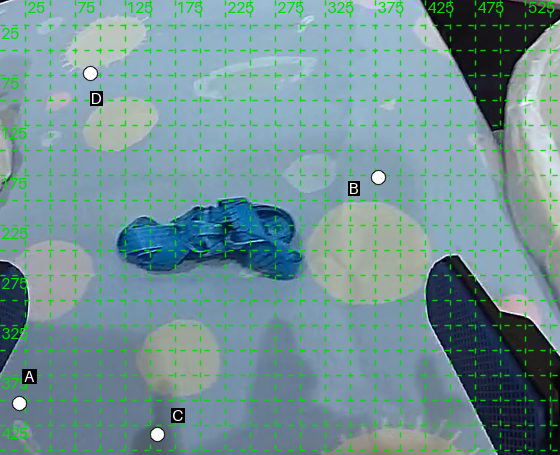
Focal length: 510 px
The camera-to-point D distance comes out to 12.4 in.
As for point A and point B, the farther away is point B.
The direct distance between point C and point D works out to 9.5 in.
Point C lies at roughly 7.3 in from the camera.
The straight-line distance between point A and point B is 7.7 in.
